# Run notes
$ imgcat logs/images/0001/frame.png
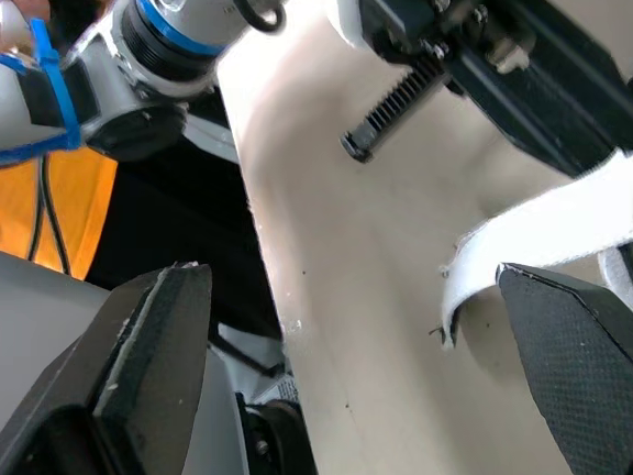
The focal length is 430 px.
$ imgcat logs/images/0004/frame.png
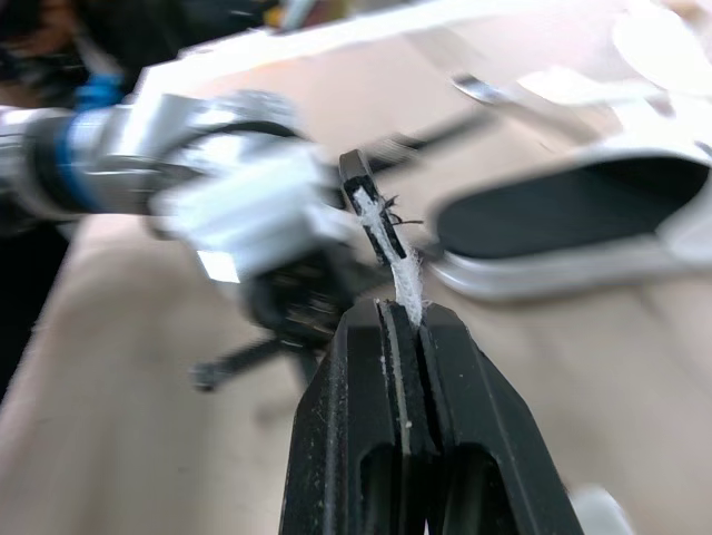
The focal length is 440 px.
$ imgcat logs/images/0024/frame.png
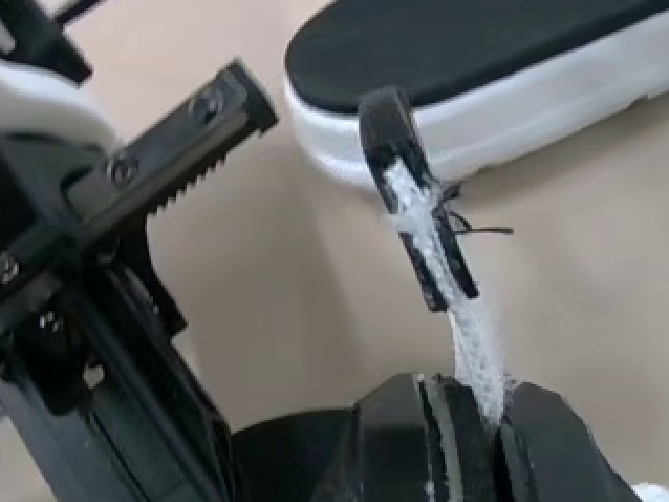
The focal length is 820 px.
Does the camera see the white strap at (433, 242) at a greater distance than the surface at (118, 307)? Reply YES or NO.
NO

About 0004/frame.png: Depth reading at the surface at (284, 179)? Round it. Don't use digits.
thirteen centimetres

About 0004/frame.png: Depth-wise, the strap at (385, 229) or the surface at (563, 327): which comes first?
the strap at (385, 229)

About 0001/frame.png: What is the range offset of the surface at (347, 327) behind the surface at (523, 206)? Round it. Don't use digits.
nine centimetres

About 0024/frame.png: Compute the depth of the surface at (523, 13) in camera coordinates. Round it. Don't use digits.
twenty-two centimetres

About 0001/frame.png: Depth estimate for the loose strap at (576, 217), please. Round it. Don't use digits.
ten centimetres

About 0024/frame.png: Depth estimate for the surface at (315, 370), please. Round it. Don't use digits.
twenty centimetres

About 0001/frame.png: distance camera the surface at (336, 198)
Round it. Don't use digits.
twenty-three centimetres

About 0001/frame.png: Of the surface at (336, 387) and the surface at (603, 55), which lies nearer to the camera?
the surface at (603, 55)

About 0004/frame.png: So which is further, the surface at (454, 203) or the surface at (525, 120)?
the surface at (525, 120)

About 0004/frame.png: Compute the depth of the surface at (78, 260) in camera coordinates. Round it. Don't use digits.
thirty-three centimetres

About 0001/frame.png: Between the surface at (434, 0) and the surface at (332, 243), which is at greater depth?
the surface at (332, 243)

